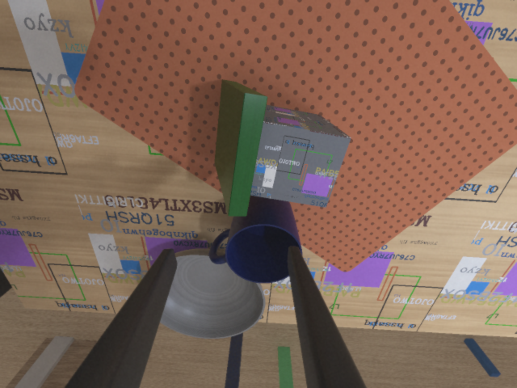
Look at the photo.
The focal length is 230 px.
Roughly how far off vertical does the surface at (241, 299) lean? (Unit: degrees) roughly 53 degrees
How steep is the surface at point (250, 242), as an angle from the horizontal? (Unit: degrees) roughly 88 degrees
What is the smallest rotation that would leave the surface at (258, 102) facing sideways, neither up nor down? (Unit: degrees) roughly 74 degrees
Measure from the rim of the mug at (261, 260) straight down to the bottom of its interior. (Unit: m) roughly 0.085m
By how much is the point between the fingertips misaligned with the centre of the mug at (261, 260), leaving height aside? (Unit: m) roughly 0.102m
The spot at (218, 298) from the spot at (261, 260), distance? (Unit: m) roughly 0.162m
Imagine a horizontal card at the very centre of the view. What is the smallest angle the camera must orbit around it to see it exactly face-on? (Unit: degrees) roughly 27 degrees
